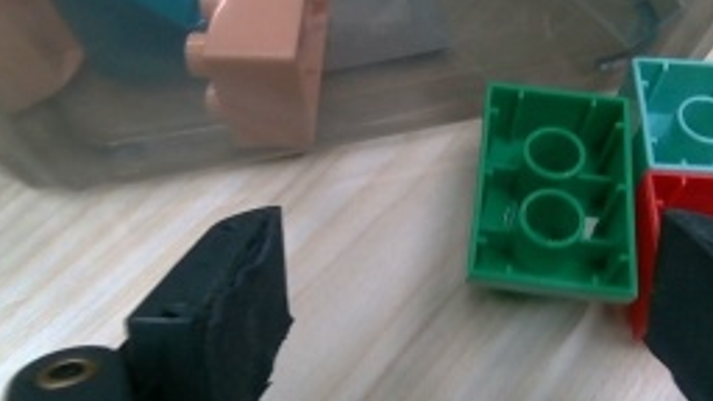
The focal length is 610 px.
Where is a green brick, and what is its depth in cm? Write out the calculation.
Location: (552, 190)
Edge pixels: (478, 184), (633, 201)
Size in the image = sqrt((633 - 478)**2 + (201 - 184)**2) = 156 px
True size ~ 3.2 cm
Distance from the camera = focal length * true size / size in the image = 610 * 3.2 / 156 = 12.5 cm
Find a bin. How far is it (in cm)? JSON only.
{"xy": [413, 40], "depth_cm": 12.7}
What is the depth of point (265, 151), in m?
0.151
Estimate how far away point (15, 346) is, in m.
0.131
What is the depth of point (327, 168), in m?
0.155
